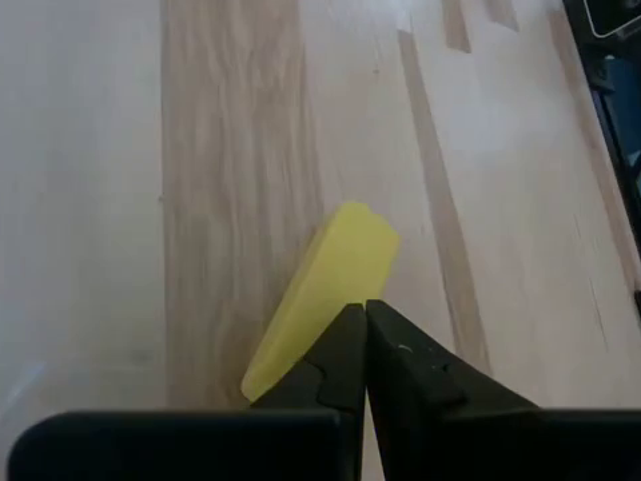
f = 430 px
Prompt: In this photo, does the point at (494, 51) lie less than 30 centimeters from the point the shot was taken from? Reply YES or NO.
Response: YES.

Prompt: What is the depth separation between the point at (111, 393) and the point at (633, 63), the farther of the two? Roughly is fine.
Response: 14 centimeters.

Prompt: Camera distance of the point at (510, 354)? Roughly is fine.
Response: 15 centimeters.

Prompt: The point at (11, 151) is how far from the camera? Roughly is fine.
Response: 10 centimeters.

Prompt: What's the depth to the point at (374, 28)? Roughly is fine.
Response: 17 centimeters.

